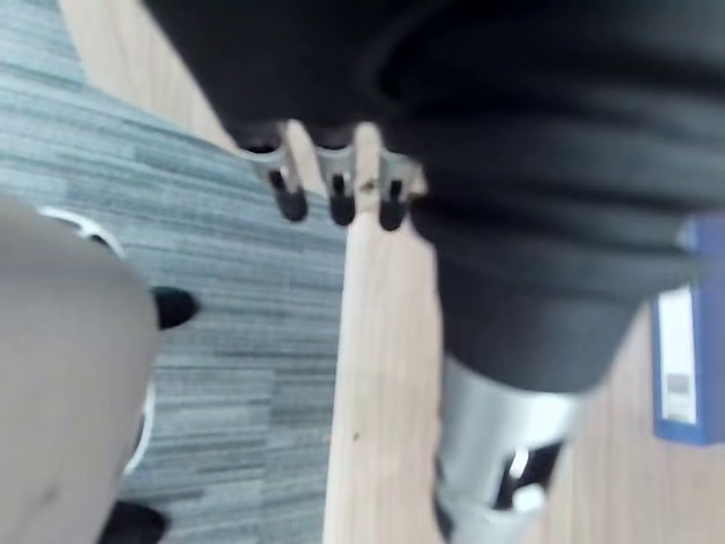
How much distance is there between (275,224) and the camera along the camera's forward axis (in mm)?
612

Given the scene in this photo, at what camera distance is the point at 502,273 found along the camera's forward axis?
0.265ft

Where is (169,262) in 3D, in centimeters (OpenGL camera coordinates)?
(-31.3, 2.5, -53.2)

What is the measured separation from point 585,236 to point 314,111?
0.191ft

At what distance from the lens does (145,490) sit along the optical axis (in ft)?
1.616

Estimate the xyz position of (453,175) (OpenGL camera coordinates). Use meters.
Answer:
(0.017, 0.021, -0.071)

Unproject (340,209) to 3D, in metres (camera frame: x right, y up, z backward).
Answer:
(-0.015, 0.033, -0.161)

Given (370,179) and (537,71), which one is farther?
(370,179)

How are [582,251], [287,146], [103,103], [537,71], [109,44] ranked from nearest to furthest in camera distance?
[537,71] → [582,251] → [287,146] → [109,44] → [103,103]

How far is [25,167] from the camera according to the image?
46.3cm

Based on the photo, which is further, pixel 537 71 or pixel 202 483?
pixel 202 483

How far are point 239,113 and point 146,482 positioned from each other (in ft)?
2.024

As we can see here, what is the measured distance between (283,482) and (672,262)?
2.154 ft

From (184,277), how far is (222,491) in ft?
1.125

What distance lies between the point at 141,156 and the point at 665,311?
0.695 meters

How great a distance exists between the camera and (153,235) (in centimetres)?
52.5

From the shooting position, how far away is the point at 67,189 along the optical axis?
0.483 metres

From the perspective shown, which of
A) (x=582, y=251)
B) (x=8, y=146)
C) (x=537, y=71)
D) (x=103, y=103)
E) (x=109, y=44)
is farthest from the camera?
(x=103, y=103)

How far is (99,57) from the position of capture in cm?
39.4

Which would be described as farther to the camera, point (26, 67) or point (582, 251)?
point (26, 67)

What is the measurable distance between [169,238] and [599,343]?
587 mm

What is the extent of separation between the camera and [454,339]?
10.4 cm

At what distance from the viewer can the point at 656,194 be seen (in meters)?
0.062
